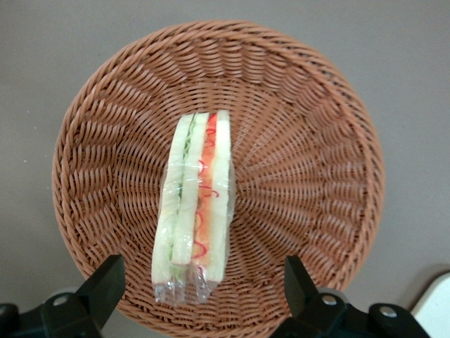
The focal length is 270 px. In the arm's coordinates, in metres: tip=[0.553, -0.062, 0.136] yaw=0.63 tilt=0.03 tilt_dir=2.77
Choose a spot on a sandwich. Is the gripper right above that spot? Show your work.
Sandwich: pixel (196, 211)
Spot straight below the gripper: (208, 248)
Error right in the picture ~ -0.010 m
Error up in the picture ~ 0.021 m
Picture right, in the arm's axes = (cos(yaw), sin(yaw)) = (cos(0.63), sin(0.63)) = (0.808, 0.589)
Picture up, in the arm's axes = (-sin(yaw), cos(yaw)) = (-0.589, 0.808)
Move = error right * picture right + error up * picture up = -0.010 * (0.808, 0.589) + 0.021 * (-0.589, 0.808) = (-0.020, 0.011) m
Target = tip + move = (0.553, -0.062) + (-0.020, 0.011) = (0.533, -0.051) m
Distance to move = sqrt((-0.020)**2 + 0.011**2) = 0.023 m
Lined up (within 0.02 m)? 0.023 >= 0.02, so no
